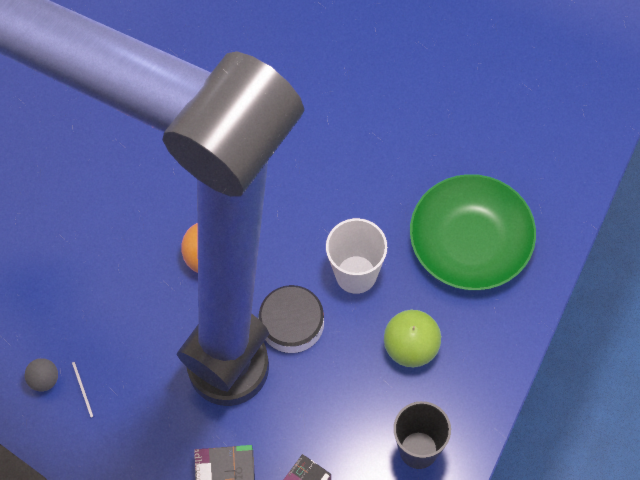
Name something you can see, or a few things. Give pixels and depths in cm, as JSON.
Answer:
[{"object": "cup", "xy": [421, 433], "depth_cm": 189.4}, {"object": "ball", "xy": [41, 374], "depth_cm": 189.4}]

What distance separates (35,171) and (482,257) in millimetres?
627

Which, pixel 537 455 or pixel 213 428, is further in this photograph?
pixel 537 455

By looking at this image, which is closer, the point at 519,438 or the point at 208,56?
the point at 208,56

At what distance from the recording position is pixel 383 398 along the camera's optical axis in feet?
6.290

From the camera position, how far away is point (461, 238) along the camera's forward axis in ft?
6.554

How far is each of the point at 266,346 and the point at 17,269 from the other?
35.5 cm

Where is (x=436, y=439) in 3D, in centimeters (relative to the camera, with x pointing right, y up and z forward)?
(14.7, -25.2, 187.5)

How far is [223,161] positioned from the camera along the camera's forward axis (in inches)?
45.62

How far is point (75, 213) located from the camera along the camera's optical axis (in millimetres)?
2027

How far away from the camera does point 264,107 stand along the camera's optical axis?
1.176 meters

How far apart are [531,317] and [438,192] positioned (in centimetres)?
21.0

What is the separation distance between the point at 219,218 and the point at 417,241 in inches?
26.75

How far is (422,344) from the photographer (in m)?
1.878

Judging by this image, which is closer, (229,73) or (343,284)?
(229,73)

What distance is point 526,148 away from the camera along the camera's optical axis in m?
2.053

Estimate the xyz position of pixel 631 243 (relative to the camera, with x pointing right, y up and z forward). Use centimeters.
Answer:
(56.7, -0.6, 269.7)

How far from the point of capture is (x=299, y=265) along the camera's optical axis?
199.1 centimetres
